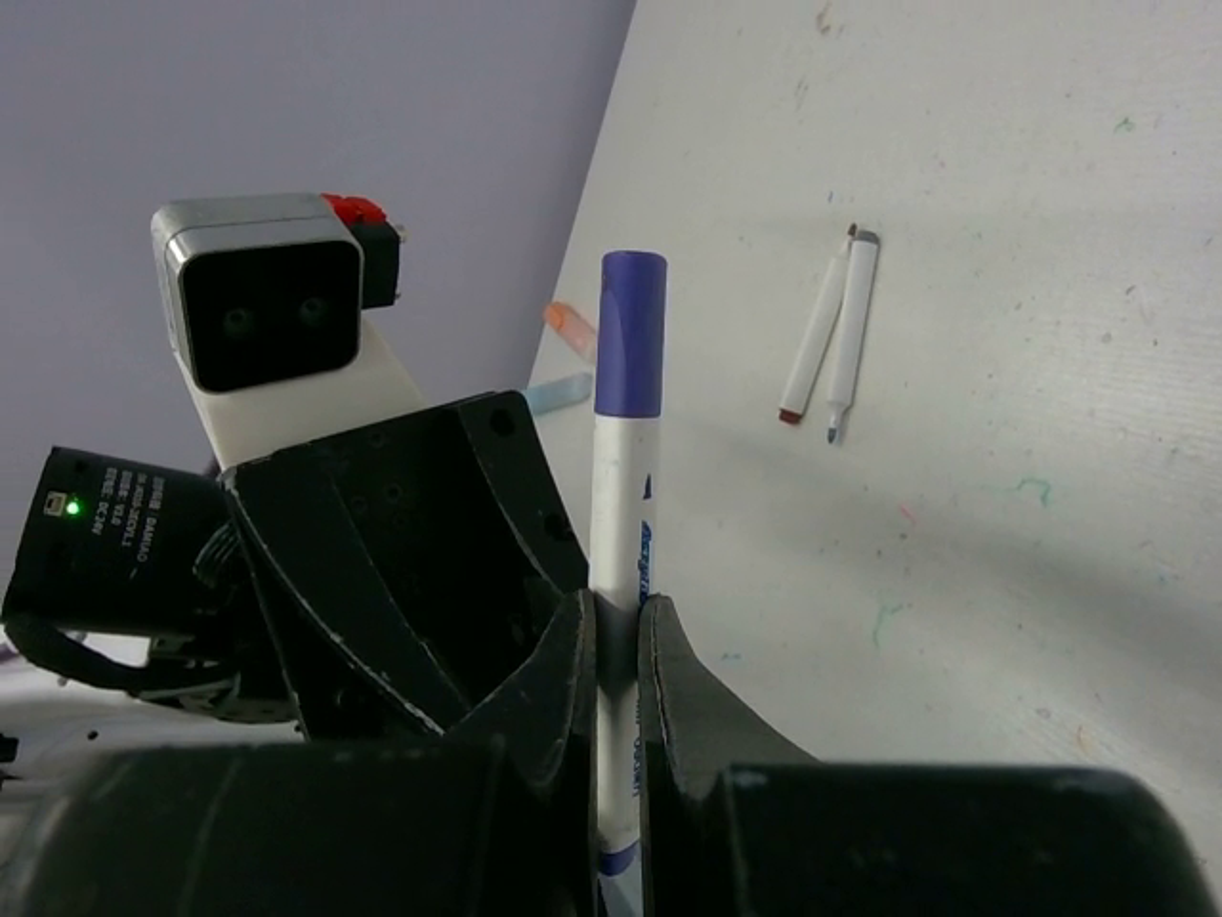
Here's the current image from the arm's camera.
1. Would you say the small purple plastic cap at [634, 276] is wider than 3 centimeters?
Nope
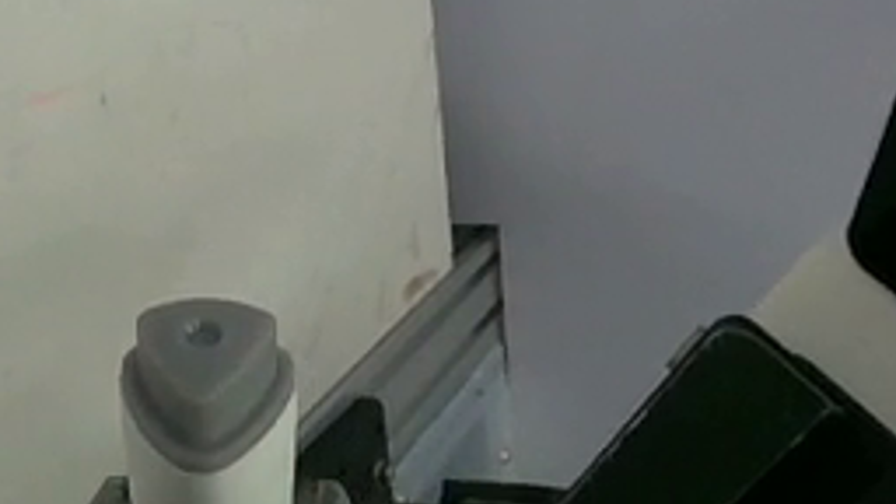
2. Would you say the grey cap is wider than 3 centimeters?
Nope
